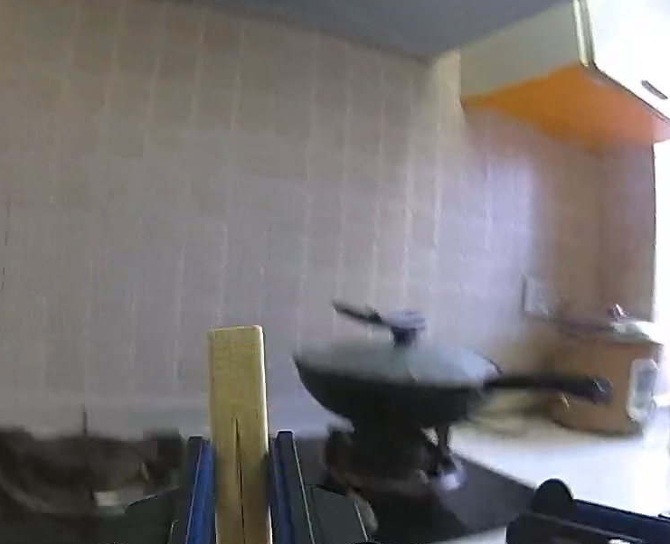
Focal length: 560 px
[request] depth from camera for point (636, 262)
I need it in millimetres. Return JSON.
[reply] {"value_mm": 1316}
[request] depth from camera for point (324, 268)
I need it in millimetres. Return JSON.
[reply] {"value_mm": 1028}
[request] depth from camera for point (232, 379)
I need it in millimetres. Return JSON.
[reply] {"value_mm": 120}
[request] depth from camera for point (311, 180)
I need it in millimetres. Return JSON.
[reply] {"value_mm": 1014}
